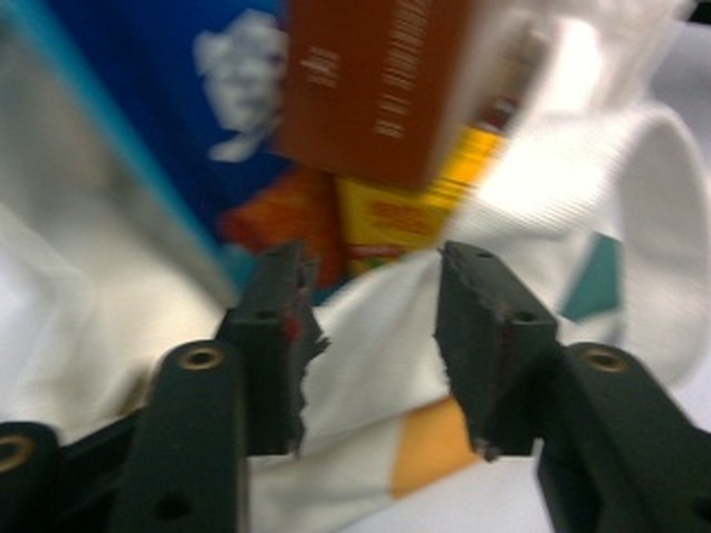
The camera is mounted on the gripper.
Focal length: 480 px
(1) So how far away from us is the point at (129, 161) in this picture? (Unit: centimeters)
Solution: Its depth is about 12.8 centimeters.
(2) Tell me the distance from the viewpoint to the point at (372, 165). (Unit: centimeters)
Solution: 13.8 centimeters or so.
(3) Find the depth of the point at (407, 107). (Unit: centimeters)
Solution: 12.6 centimeters.
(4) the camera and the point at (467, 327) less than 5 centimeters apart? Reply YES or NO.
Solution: NO.
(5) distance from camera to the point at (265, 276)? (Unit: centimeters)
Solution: I'd estimate 9.1 centimeters.
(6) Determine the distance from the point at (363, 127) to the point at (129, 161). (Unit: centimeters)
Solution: They're about 6.5 centimeters apart.
